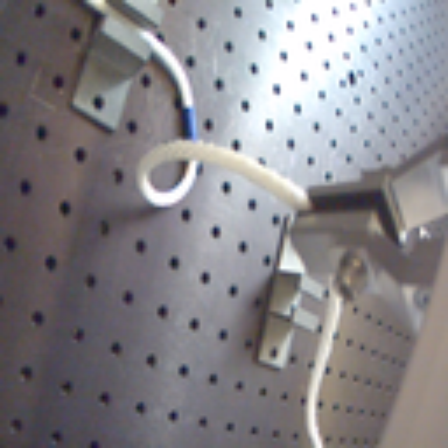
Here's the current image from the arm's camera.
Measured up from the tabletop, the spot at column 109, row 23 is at three centimetres.
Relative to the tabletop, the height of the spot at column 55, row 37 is zero centimetres.
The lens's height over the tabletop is twenty-one centimetres.
